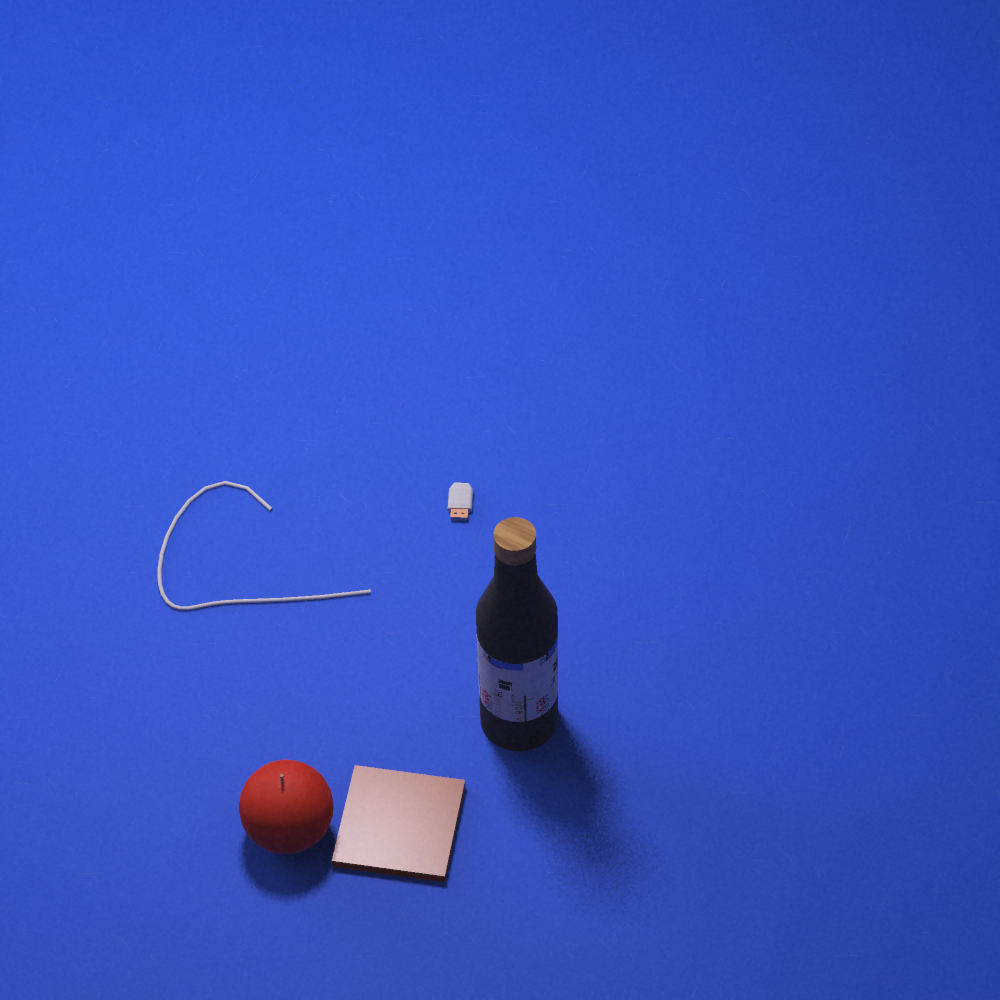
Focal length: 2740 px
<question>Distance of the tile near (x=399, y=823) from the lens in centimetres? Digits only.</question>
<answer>205</answer>
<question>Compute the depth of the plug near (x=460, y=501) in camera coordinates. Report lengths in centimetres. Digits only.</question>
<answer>224</answer>
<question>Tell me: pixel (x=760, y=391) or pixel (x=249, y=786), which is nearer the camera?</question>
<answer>pixel (x=249, y=786)</answer>
